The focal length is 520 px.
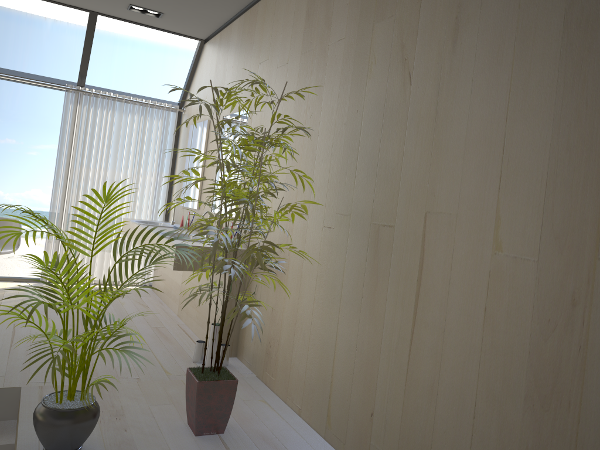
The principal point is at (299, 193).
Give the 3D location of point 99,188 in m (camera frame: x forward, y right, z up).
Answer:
(5.61, -2.16, 0.05)

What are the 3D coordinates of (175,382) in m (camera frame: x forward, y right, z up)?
(3.08, -0.74, -1.12)

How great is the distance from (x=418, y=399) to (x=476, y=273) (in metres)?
0.57

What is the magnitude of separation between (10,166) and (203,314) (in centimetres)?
1263

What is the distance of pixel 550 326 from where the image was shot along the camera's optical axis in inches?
61.1

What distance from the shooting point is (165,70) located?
51.3 feet

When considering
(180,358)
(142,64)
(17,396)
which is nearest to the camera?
(17,396)

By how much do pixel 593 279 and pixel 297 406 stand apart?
1.87 meters

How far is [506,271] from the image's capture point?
172cm

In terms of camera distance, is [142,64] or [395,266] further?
[142,64]

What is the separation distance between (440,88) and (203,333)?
2753 millimetres

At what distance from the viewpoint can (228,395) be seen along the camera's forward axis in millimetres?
2468

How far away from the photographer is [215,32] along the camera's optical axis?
517 cm

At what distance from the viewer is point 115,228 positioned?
86.6 inches

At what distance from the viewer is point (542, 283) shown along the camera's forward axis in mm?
1590

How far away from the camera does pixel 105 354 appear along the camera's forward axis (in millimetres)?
3442

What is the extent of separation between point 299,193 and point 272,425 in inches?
50.6

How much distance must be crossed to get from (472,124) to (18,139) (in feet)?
49.4

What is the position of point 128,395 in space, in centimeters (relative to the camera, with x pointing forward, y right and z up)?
(281, -93, -109)

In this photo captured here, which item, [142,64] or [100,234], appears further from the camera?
[142,64]

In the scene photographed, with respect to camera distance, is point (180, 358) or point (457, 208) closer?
point (457, 208)

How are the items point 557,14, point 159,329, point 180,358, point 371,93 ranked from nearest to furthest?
1. point 557,14
2. point 371,93
3. point 180,358
4. point 159,329

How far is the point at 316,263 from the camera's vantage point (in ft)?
9.35
